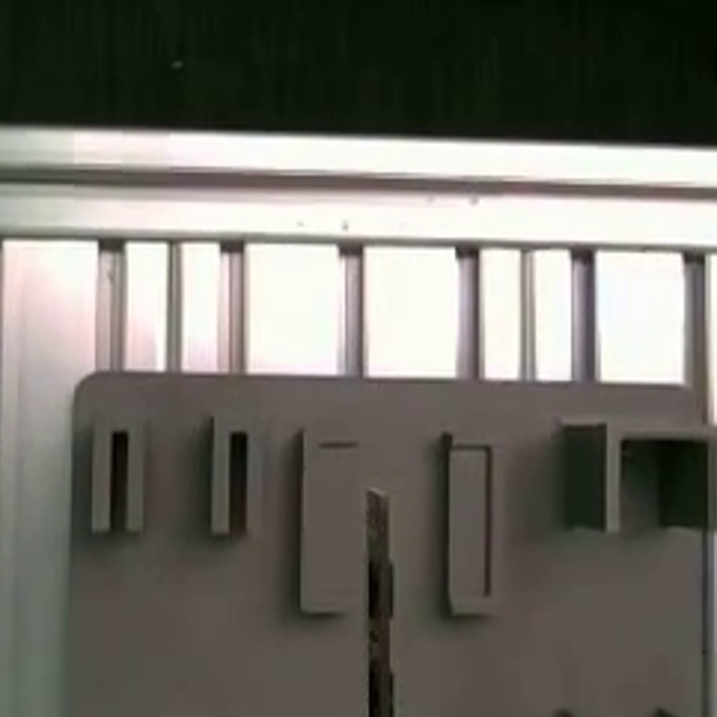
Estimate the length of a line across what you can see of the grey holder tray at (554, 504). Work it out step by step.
True size ≈ 20.8 cm
Edge pixels: (71, 673), (704, 687)
Size in the image = √((704 - 71)² + (687 - 673)²) = 633 px
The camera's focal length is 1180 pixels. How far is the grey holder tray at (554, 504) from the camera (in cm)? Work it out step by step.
Depth = focal length · true size / size in the image = 1180 · 20.8 / 633 = 38.8 cm
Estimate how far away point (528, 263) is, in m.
0.399
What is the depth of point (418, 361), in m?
0.392
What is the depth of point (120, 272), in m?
0.386
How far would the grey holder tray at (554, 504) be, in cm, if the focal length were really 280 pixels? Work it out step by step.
Depth = focal length · true size / size in the image = 280 · 20.8 / 633 = 9.2 cm
